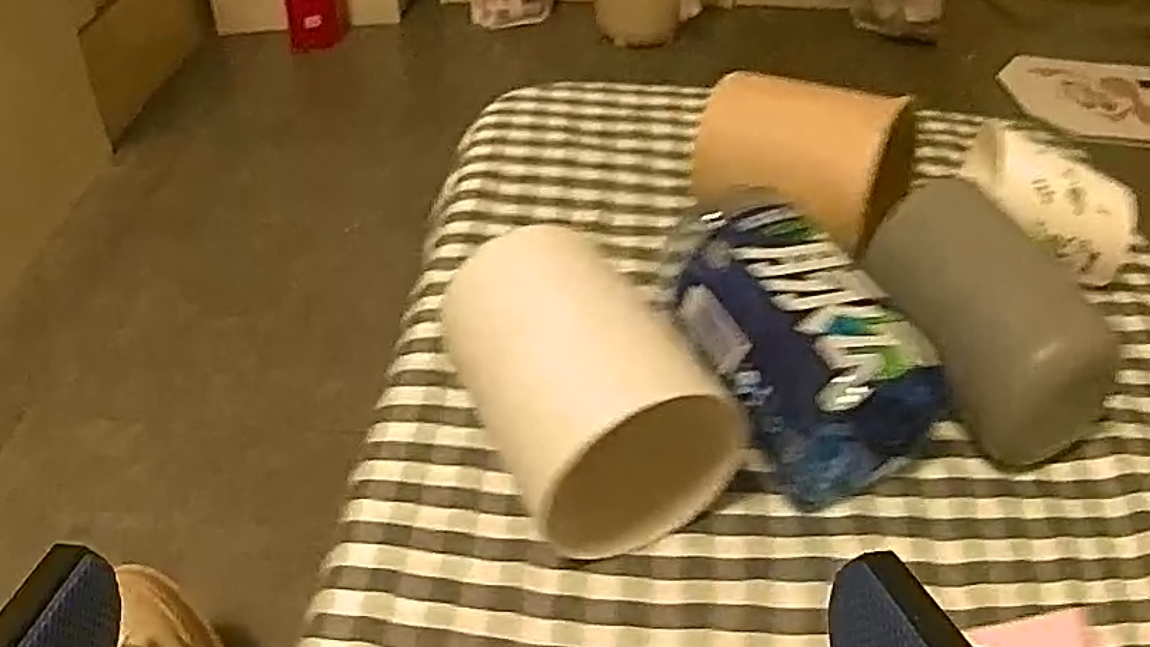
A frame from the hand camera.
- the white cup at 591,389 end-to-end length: 116 millimetres.
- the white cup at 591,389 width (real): 67 millimetres.
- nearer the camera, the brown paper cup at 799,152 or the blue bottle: The blue bottle.
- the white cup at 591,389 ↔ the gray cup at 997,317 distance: 156 millimetres.
